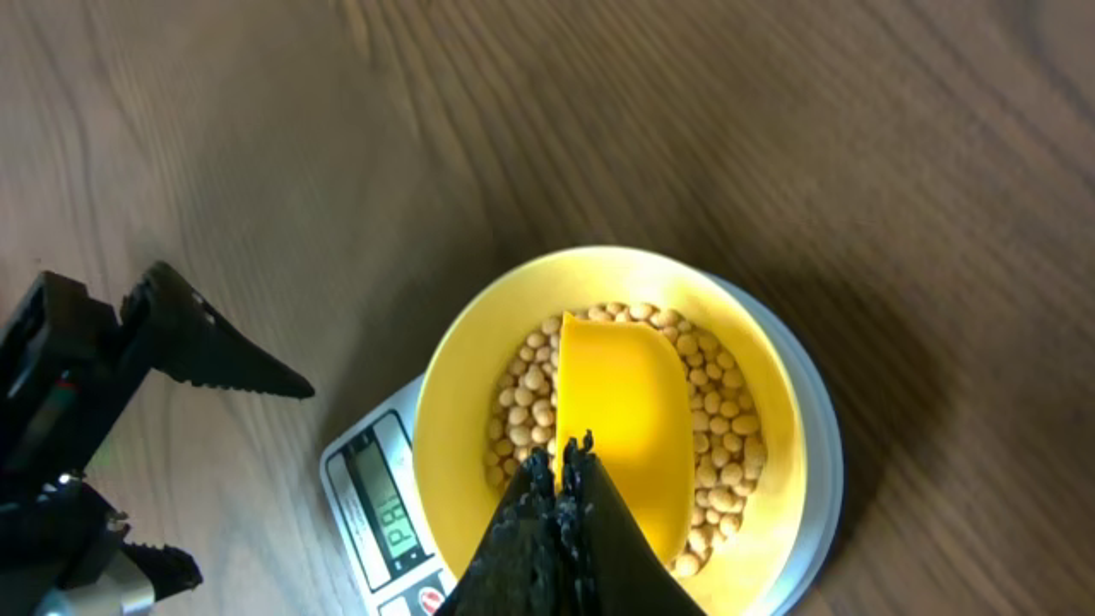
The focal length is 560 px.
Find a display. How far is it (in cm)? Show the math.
Location: (397, 533)
Opposite edges: (363, 450), (405, 553)
Apparent size = sqrt((405 - 363)^2 + (553 - 450)^2) = 111 px
Actual size ≈ 5.2 cm
Depth = focal length * actual size / apparent size = 560 * 5.2 / 111 = 26.2 cm
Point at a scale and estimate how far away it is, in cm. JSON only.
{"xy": [404, 579], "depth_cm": 25.0}
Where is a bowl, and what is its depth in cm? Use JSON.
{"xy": [575, 279], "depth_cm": 19.0}
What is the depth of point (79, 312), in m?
0.187
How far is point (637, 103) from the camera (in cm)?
27.4
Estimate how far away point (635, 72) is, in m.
0.278
